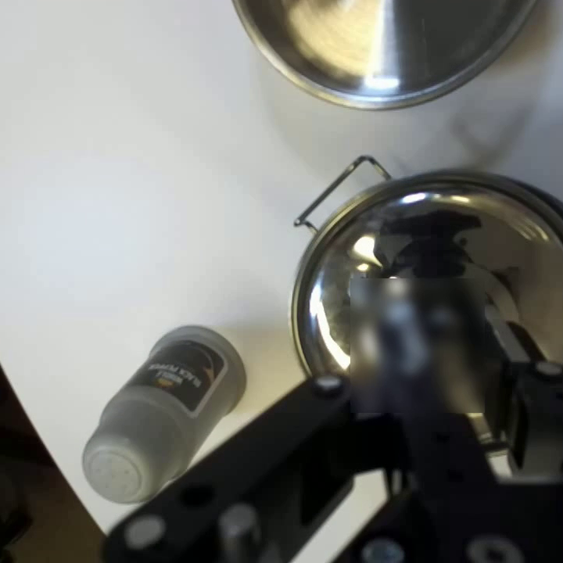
Judging by the image, how wide do you think the grey bottle located at (185, 388) is? Give it in mm. Roughly is fine.

36

Pick the farther one: the low two-handled steel bowl located at (373, 53) or the grey bottle located at (185, 388).

grey bottle

The lid located at (509, 239) and the grey bottle located at (185, 388): distance? Give it in mm. Roughly is fine.

133

